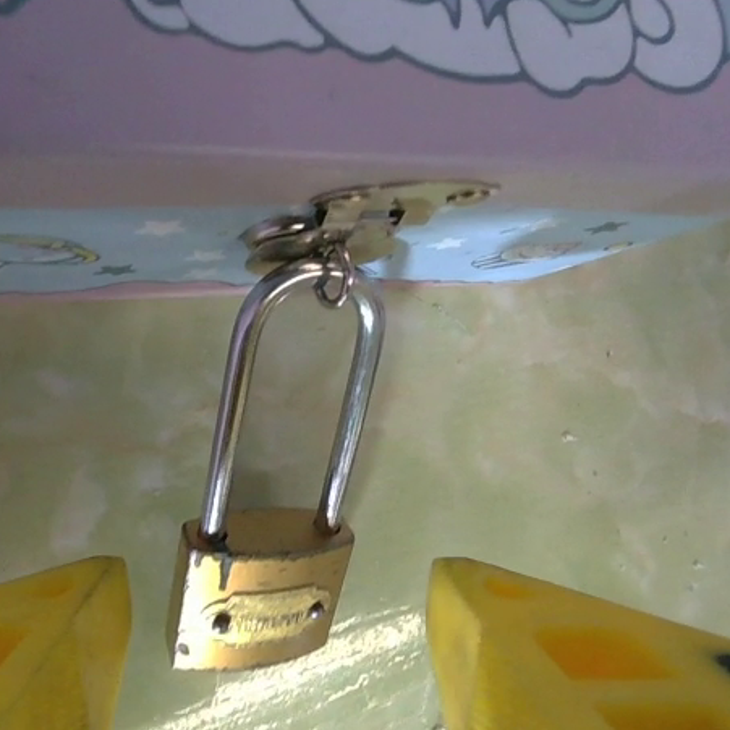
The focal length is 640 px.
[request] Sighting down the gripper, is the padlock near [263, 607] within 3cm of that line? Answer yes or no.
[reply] yes
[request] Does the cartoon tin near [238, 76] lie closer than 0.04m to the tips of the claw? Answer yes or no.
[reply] no
